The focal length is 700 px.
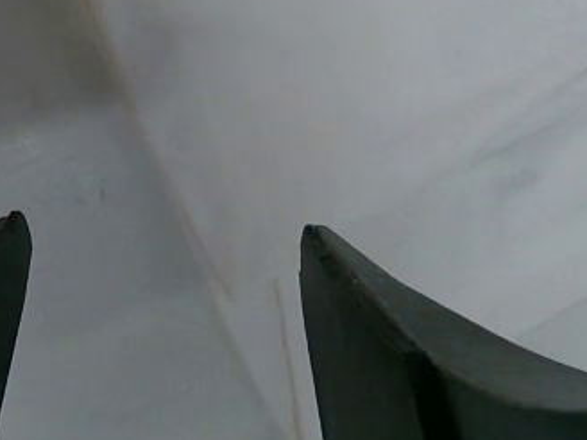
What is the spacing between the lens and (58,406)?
9.66 inches

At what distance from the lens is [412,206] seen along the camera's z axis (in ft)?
0.951

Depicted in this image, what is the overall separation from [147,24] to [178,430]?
158 millimetres

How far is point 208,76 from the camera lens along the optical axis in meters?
0.223

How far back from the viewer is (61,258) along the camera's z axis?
0.223m

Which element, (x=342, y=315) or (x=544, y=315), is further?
(x=544, y=315)

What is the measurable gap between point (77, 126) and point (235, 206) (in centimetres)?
6.5

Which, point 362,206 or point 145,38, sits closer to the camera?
point 145,38

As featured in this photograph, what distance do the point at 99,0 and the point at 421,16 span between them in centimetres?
11.9

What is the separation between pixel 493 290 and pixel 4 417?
0.214 meters

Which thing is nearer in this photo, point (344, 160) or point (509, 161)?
point (344, 160)

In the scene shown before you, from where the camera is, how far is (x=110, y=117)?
0.695ft

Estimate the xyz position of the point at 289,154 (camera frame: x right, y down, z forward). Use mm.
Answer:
(-2, -23, 251)

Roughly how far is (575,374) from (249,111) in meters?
0.169

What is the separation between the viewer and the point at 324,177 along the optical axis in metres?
0.263

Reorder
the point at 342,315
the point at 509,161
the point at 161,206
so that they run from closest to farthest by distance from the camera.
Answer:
1. the point at 342,315
2. the point at 161,206
3. the point at 509,161

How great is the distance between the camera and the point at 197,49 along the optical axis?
0.218 meters

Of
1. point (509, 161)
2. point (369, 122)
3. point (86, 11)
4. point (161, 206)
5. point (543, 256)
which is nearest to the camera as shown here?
point (86, 11)

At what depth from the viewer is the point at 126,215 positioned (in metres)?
0.229

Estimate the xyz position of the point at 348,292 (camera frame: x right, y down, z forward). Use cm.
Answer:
(0.8, 1.1, 11.2)

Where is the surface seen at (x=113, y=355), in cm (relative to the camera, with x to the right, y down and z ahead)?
(-6.4, 4.8, 24.8)

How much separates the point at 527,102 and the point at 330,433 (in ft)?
0.681

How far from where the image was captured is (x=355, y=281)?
0.368 feet
